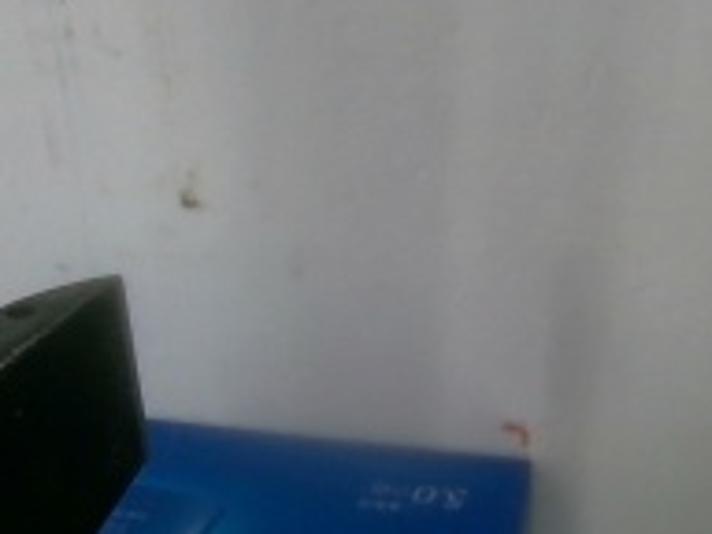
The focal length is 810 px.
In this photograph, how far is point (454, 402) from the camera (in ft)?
0.905

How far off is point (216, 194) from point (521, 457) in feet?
0.450

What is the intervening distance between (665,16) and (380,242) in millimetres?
111

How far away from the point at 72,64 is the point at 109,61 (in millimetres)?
13

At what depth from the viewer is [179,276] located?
0.949 ft

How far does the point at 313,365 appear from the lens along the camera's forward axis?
0.286 meters

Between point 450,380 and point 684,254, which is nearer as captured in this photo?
point 684,254

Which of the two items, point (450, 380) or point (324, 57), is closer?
point (324, 57)

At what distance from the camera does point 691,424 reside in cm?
25.6

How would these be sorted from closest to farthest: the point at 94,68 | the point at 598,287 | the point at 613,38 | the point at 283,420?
the point at 613,38 < the point at 598,287 < the point at 94,68 < the point at 283,420

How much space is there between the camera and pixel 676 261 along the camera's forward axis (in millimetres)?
240

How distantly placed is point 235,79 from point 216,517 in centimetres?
13.7

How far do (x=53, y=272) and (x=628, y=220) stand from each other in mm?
202

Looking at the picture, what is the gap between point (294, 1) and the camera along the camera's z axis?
24.7 cm

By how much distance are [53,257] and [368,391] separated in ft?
0.401

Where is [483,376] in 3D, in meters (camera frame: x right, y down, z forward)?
(0.044, 0.037, 0.270)

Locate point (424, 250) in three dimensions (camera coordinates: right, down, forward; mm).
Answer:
(23, -5, 261)

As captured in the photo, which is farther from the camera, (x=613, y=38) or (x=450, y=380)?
(x=450, y=380)

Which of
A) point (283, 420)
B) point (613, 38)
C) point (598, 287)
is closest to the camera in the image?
point (613, 38)

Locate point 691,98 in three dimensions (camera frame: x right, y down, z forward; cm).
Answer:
(9.7, -4.9, 22.4)

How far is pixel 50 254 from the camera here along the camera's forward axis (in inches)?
11.86

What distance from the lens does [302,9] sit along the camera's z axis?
24.7 cm

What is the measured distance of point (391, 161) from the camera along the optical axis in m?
0.255
